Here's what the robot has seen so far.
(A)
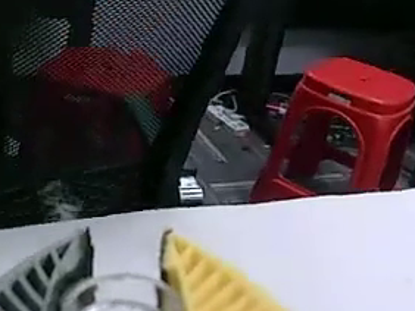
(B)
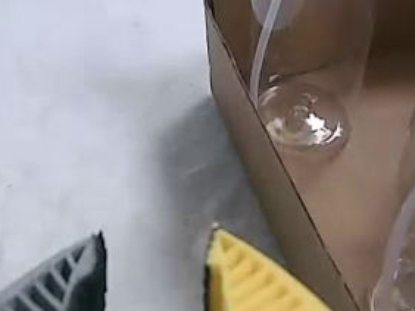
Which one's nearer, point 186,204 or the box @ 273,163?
box @ 273,163
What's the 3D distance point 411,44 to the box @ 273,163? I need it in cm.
12.4
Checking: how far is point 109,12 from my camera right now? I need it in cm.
32.2
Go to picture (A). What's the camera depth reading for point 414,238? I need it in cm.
50.0
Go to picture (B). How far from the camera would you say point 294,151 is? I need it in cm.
26.4
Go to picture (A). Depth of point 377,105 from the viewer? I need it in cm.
145.3
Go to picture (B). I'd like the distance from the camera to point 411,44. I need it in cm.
30.7
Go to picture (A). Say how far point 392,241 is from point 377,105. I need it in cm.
100.2
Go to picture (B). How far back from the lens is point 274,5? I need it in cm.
21.8
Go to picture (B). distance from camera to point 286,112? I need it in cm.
25.7
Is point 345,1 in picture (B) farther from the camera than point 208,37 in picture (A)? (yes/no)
No
